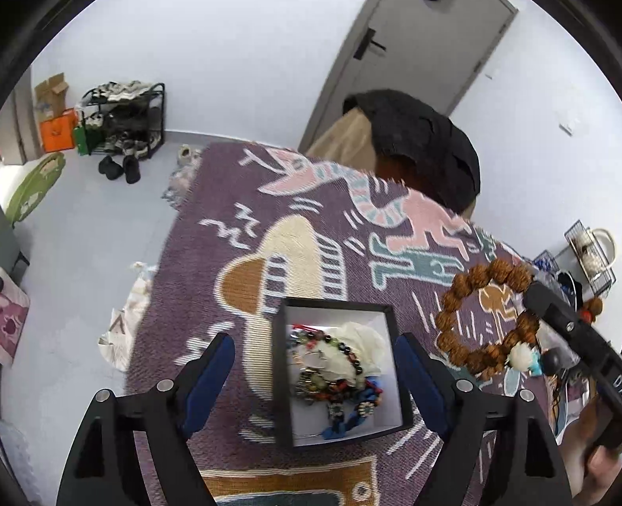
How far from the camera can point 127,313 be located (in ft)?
1.266

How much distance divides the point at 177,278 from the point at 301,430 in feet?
0.597

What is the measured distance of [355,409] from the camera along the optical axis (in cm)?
16.8

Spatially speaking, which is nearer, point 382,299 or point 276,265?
point 276,265

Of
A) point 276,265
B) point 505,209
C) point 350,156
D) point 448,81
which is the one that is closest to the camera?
point 276,265

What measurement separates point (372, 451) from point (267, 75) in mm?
1682

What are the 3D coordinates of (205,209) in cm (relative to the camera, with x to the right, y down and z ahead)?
(-12.9, -5.5, 27.5)

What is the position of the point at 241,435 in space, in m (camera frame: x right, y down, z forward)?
(-0.059, 0.150, 0.154)

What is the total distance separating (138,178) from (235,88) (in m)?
0.822

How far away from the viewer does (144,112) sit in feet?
3.541

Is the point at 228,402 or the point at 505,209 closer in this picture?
the point at 228,402

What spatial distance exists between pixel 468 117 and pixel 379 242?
60.54 inches

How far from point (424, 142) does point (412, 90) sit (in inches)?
44.15

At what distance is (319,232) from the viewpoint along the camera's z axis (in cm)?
32.3

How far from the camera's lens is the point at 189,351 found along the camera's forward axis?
18.0 cm

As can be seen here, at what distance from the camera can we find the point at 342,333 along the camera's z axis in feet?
0.737

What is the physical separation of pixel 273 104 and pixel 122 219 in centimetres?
114.8

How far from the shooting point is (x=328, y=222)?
0.341 meters

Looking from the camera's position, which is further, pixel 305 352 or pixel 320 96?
pixel 320 96

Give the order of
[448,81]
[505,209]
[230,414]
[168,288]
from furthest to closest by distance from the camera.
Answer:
1. [448,81]
2. [505,209]
3. [168,288]
4. [230,414]

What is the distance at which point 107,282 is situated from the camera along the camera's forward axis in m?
0.821

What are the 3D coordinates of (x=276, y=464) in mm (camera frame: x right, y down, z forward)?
(-30, 176, 146)

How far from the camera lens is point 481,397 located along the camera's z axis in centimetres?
5.7
